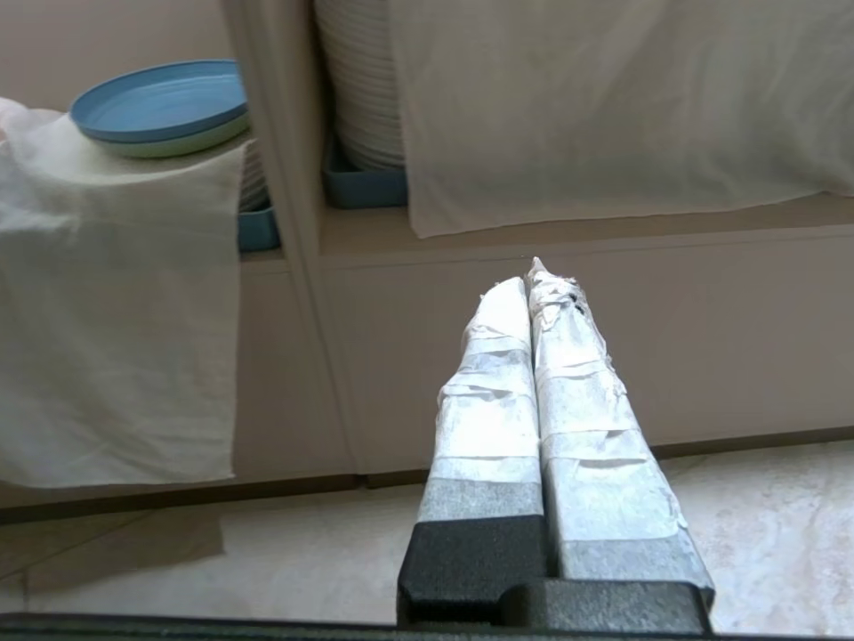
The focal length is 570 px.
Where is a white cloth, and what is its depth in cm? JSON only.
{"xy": [73, 241], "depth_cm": 50.8}
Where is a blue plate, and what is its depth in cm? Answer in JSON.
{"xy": [168, 101], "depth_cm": 61.1}
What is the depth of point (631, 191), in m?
0.594
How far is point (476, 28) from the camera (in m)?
0.501
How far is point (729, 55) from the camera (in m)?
0.538
